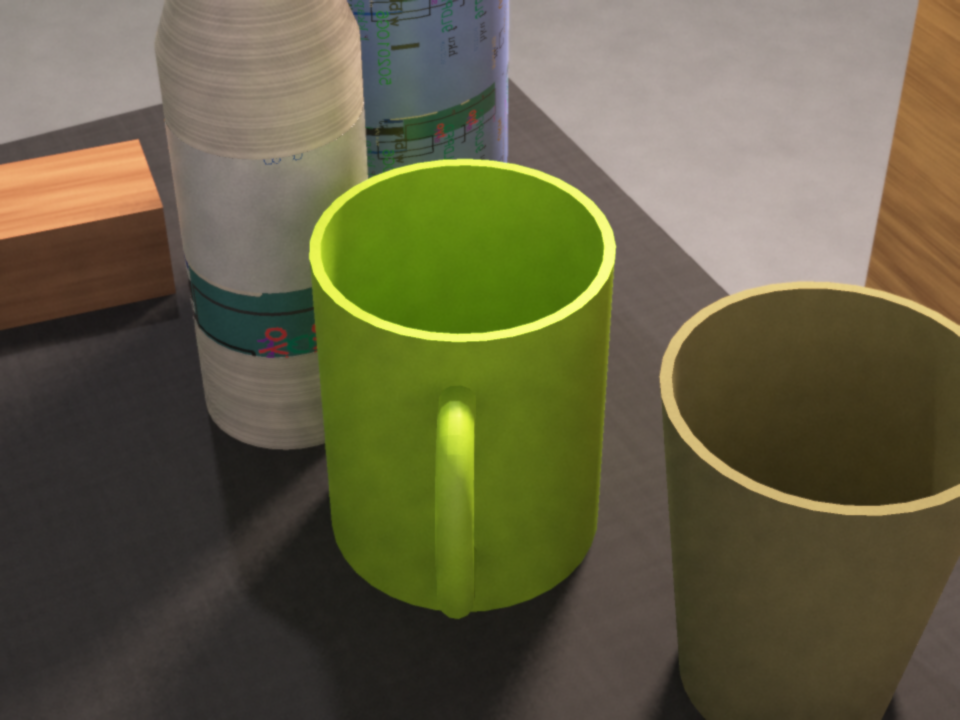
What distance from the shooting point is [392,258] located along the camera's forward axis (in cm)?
50.5

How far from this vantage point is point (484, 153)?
574 mm

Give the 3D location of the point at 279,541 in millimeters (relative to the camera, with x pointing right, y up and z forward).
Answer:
(-63, -57, 519)

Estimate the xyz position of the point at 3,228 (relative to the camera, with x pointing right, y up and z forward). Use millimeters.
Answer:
(-168, 46, 580)

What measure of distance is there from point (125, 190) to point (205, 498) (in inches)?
5.14

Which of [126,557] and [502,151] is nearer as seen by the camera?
[126,557]

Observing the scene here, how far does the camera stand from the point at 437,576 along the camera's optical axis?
1.435 feet

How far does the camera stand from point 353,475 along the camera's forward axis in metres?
0.479

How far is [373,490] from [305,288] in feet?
0.237

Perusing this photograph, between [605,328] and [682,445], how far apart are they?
71 millimetres

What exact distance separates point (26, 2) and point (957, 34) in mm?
1566

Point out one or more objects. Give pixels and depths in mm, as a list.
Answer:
- cup (817, 433): 466 mm

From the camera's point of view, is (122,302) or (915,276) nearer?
(122,302)

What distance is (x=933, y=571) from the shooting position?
0.404m

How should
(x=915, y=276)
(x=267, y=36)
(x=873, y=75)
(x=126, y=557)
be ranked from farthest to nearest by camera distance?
(x=873, y=75) > (x=915, y=276) > (x=126, y=557) > (x=267, y=36)

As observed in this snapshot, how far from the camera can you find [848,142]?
1915 mm

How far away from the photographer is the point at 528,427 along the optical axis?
453 millimetres

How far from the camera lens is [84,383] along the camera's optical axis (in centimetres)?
57.6
